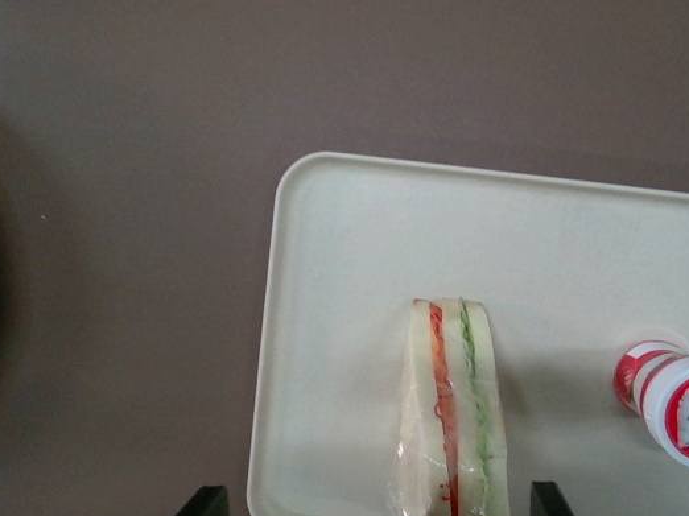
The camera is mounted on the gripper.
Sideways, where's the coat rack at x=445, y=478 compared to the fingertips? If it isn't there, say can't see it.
can't see it
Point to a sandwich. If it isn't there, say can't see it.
x=454, y=422
